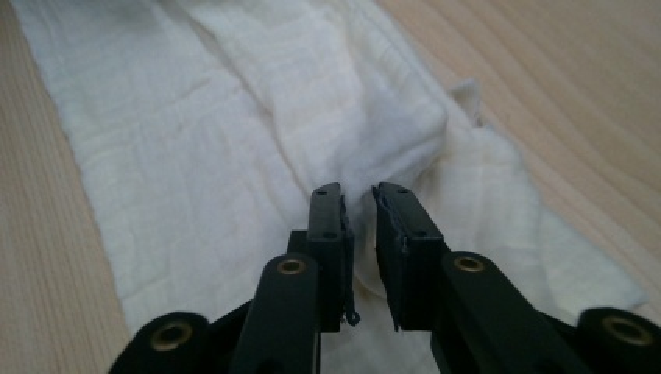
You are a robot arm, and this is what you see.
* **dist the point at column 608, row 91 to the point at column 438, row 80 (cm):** 7
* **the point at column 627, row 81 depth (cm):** 15
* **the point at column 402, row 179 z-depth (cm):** 11
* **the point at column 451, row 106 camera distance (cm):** 13
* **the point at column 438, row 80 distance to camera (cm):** 15
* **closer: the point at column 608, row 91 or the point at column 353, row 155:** point at column 353, row 155
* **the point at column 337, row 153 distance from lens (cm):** 12
